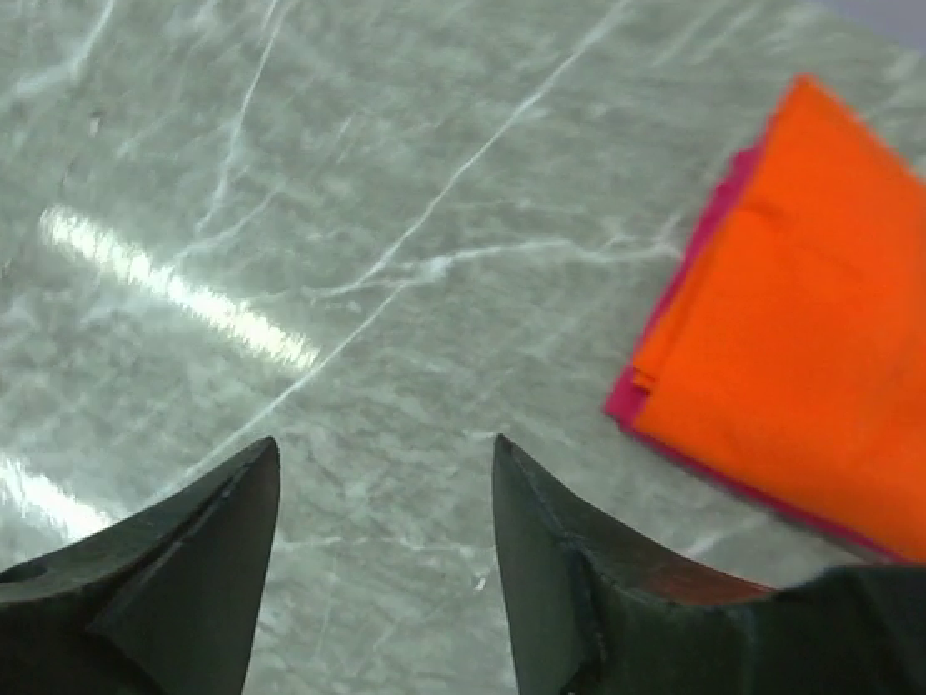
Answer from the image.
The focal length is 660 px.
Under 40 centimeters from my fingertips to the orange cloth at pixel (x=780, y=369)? Yes
